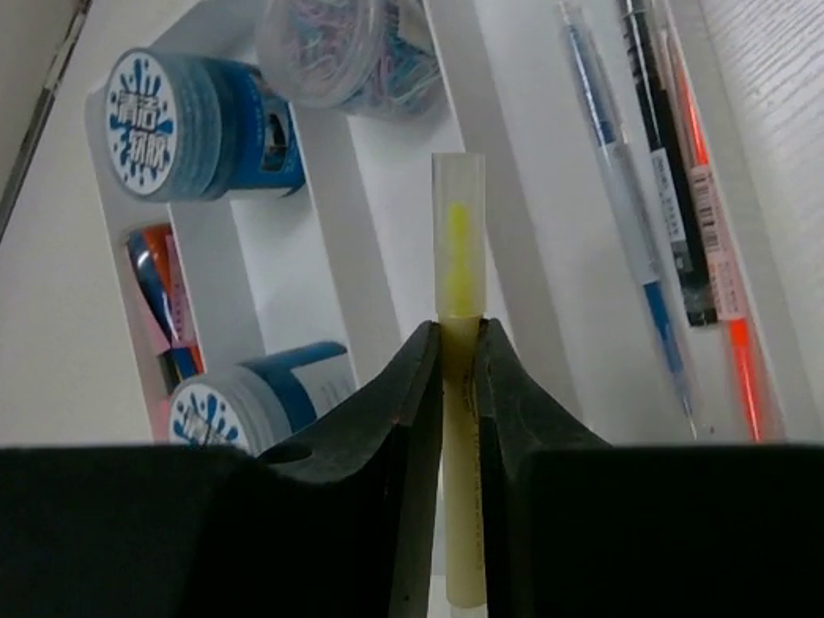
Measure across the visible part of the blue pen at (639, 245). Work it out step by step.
Real size ≈ 15.4 cm
Endpoints: (568, 4), (696, 435)
Size in pixels = √((696 − 568)² + (435 − 4)²) = 450 px
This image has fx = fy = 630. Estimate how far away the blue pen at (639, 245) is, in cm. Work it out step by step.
Distance = focal length × real size / size in pixels = 630 × 15.4 / 450 = 21.6 cm
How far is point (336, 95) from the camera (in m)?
0.22
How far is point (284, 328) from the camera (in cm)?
32.7
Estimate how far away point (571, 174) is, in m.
0.23
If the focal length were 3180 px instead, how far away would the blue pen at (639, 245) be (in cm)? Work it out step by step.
Distance = focal length × real size / size in pixels = 3180 × 15.4 / 450 = 108.8 cm
